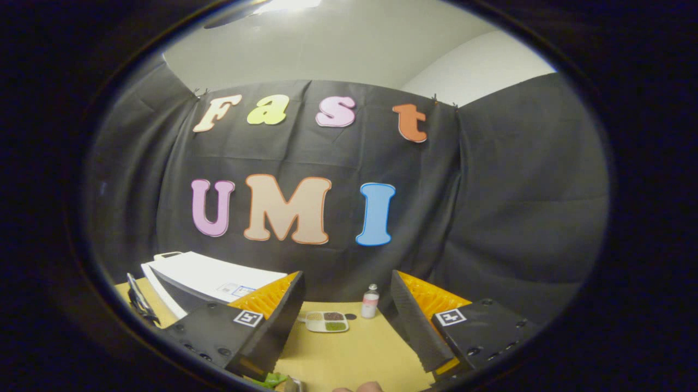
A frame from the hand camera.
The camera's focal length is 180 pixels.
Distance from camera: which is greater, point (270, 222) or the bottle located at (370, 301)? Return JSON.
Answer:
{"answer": "point (270, 222)"}
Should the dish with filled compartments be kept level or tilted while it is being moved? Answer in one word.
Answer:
Level
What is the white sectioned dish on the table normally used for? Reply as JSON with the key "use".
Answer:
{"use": "holding small portions of different foods or seasonings separately"}
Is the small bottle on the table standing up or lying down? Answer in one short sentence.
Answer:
The bottle is standing upright.
